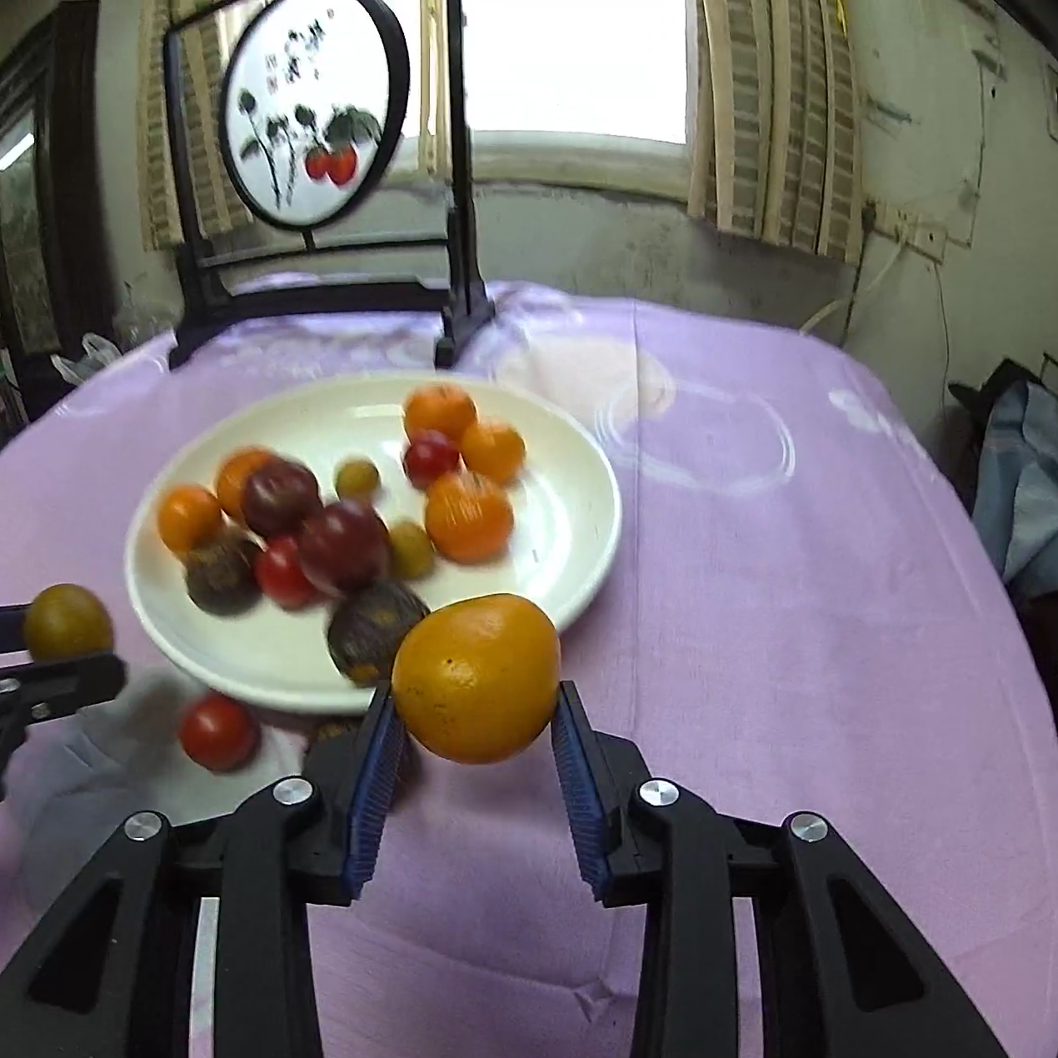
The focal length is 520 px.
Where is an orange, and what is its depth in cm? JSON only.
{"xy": [476, 678], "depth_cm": 10.1}
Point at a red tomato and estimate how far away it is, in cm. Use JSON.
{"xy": [217, 732], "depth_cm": 16.5}
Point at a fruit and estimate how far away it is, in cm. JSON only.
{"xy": [67, 621], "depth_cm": 13.1}
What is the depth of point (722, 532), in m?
0.258
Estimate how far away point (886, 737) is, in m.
0.163
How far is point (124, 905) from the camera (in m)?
0.044
